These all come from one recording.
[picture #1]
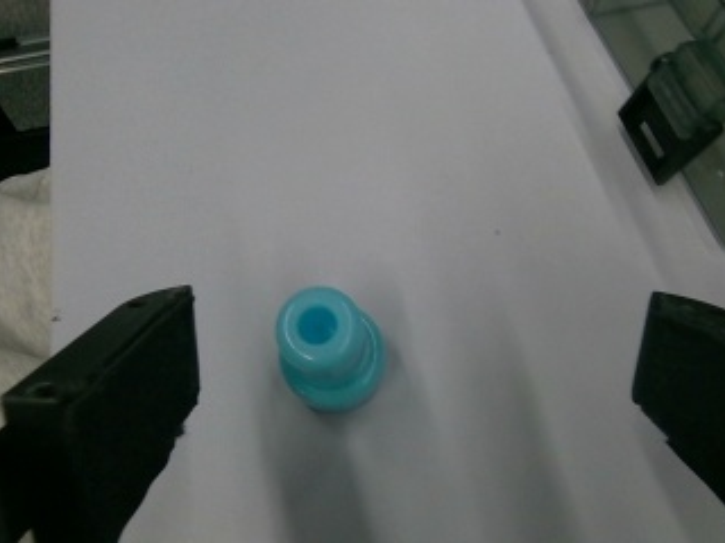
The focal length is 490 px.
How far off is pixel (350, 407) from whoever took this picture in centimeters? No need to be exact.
12 cm

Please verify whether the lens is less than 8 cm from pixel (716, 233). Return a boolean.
false

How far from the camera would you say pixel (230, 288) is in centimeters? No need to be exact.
14 cm

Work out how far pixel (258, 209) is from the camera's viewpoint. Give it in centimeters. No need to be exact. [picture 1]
15 cm

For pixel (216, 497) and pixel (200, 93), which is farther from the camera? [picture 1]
pixel (200, 93)

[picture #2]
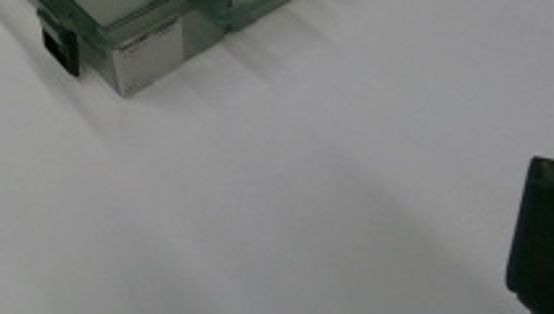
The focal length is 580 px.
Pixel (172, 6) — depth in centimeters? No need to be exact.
23 cm

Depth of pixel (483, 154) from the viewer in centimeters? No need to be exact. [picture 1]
16 cm

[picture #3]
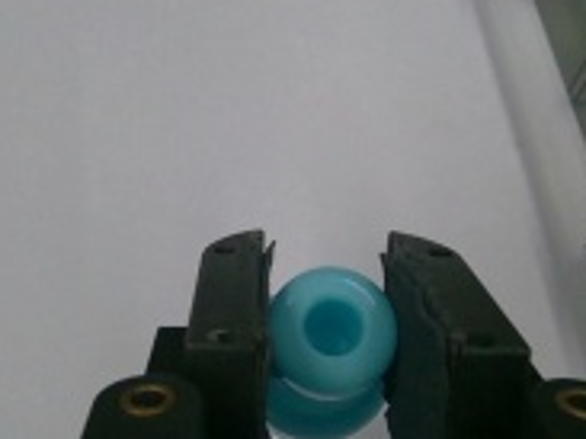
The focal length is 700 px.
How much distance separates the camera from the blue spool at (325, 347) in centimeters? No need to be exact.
9 cm

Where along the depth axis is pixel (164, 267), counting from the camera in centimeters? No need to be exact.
19 cm

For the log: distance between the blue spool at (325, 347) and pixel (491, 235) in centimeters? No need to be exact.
11 cm

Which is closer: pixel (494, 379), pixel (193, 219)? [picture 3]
pixel (494, 379)

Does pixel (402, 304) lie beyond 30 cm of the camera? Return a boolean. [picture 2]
false

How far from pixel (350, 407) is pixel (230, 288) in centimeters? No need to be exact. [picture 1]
5 cm

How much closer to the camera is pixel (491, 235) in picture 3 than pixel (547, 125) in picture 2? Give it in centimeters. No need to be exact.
6 cm

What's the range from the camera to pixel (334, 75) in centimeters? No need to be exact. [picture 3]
21 cm

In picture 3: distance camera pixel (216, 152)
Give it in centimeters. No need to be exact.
20 cm

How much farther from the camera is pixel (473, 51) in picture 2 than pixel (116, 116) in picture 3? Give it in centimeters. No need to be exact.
7 cm

